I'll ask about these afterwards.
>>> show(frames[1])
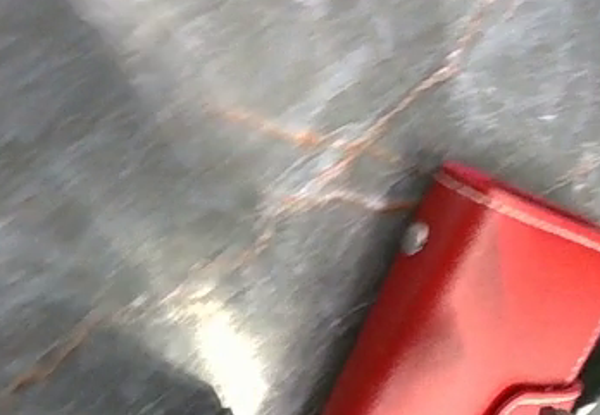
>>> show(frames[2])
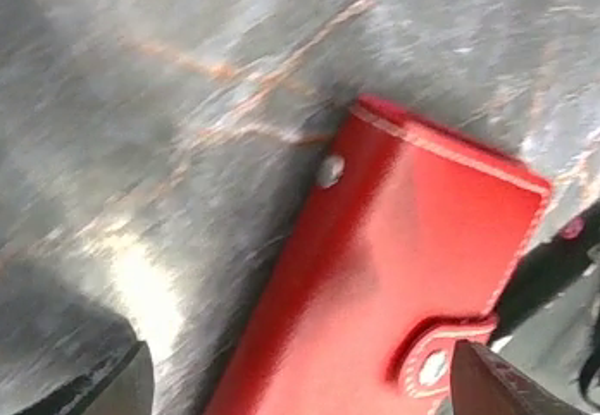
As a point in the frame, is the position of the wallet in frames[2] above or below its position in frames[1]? Above.
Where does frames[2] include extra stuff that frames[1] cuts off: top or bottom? Bottom.
